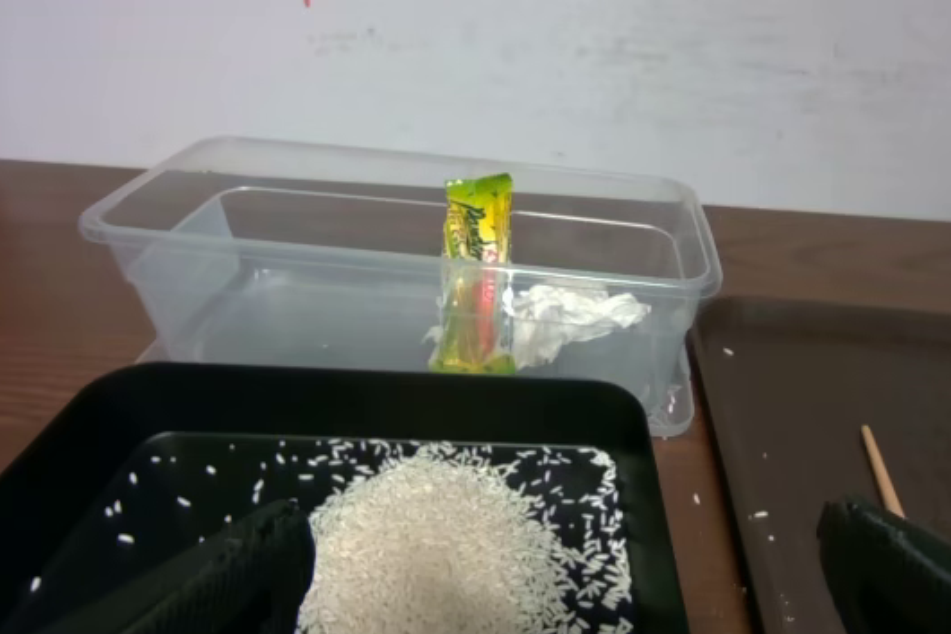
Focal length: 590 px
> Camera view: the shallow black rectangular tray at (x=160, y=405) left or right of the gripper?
Left.
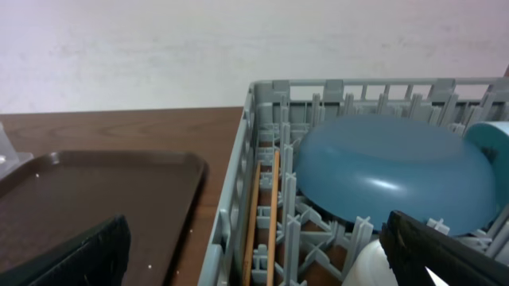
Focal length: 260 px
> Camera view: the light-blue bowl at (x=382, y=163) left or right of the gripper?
Right.
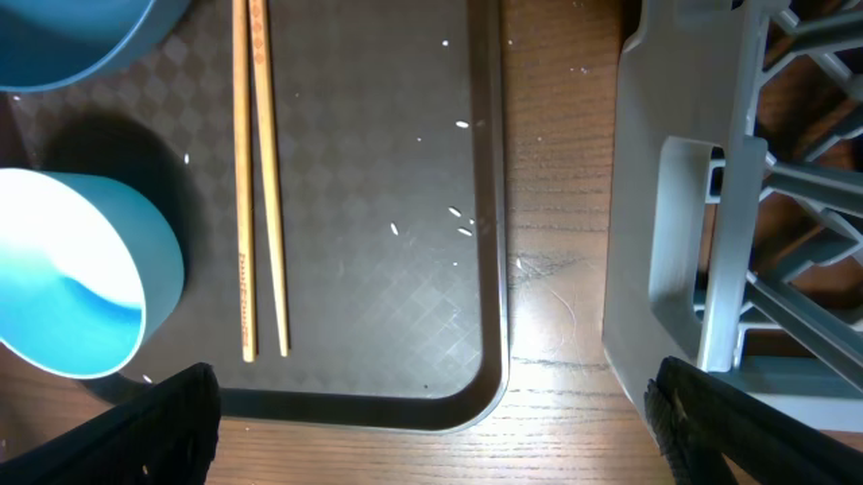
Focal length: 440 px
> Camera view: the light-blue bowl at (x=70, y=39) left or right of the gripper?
Left.
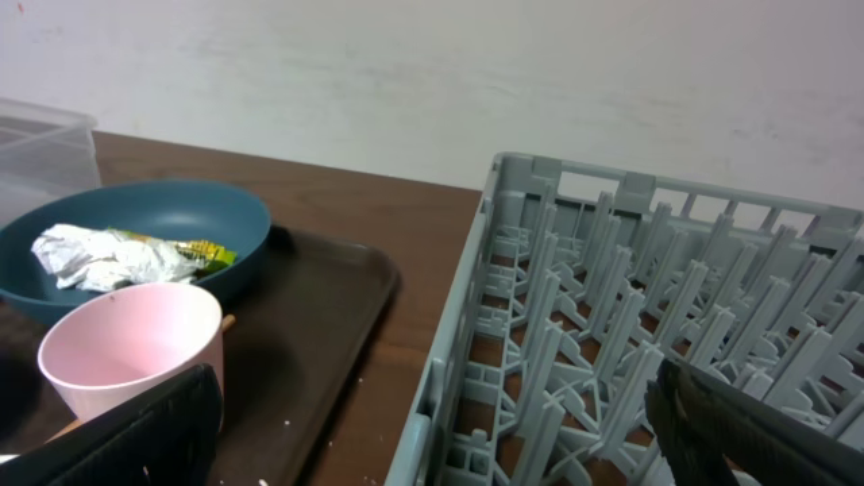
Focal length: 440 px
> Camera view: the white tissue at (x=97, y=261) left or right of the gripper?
Left.
